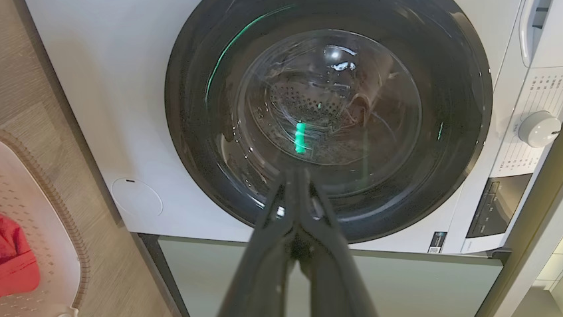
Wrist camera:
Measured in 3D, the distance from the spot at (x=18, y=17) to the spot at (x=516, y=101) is 76 cm.
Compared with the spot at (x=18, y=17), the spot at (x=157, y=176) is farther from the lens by 14 cm.
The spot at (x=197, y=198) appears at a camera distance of 67 cm.
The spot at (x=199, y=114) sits 51 cm from the camera.
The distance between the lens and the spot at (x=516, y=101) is 43 cm.
